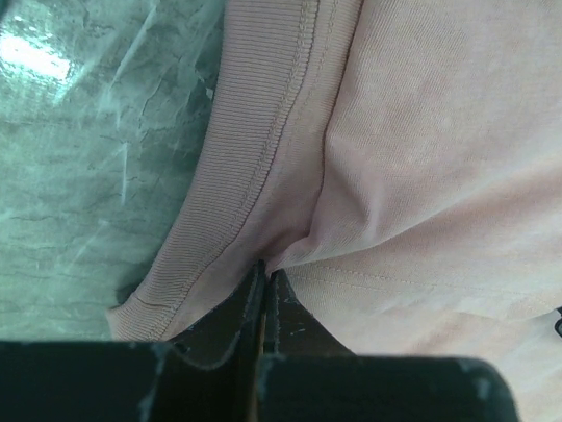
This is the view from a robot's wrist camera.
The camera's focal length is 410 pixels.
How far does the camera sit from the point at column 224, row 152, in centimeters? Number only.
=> 12.2
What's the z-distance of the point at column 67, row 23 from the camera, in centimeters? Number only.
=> 9.7
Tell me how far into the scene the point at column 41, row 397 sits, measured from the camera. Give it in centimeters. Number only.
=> 3.1
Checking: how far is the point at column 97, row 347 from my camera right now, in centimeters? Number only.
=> 3.4
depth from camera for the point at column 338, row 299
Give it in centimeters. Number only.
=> 17.4
